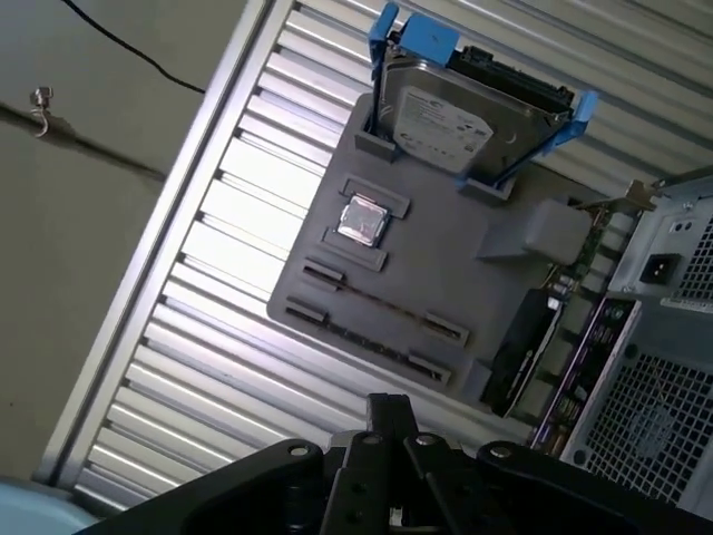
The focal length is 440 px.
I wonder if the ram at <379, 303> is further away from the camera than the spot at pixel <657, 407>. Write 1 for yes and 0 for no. 1
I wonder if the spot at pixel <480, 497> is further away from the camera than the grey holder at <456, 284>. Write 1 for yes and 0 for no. 0
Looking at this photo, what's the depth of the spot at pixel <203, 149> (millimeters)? Roughly 379mm from the viewpoint.
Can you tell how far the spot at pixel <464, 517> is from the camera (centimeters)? It's roughly 7.7cm from the lens.
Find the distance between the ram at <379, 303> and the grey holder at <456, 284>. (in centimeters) approx 6.6cm
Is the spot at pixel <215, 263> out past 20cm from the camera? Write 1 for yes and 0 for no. 1
